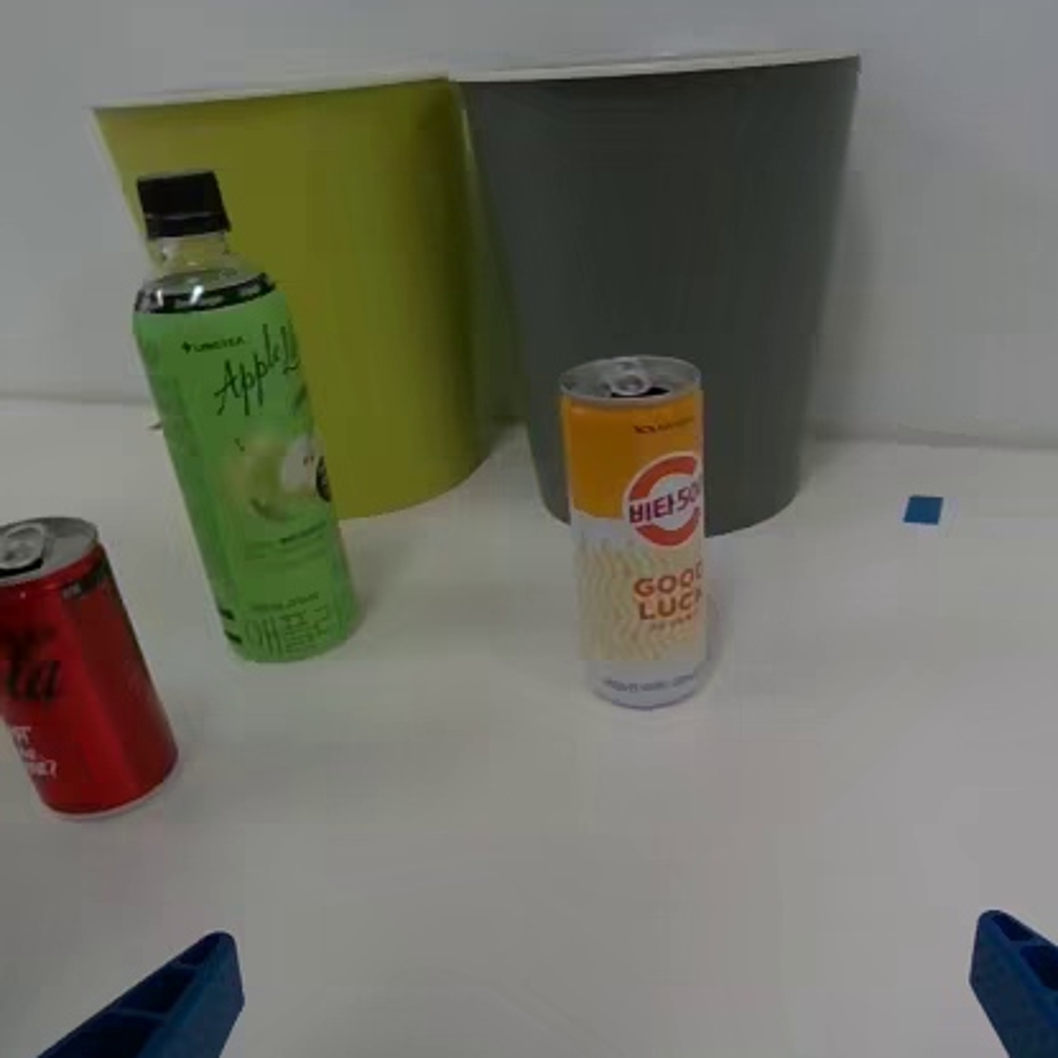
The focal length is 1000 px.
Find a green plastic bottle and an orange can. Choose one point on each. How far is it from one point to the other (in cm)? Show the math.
Green plastic bottle: at (223, 363), depth ≈ 39.5 cm
Orange can: at (630, 442), depth ≈ 35.6 cm
Difference in the image plane ≈ 16.6 cm
Depth difference = 39.5 - 35.6 = 3.9 cm
Total distance = √(difference in the image plane² + depth difference²) = √(16.6² + 3.9²) = 17.1 cm
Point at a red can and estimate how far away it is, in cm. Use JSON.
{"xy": [77, 697], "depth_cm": 35.5}
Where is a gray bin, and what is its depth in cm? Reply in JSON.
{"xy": [720, 220], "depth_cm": 45.5}
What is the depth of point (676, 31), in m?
0.565
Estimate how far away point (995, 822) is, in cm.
35.1
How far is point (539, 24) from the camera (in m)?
0.583
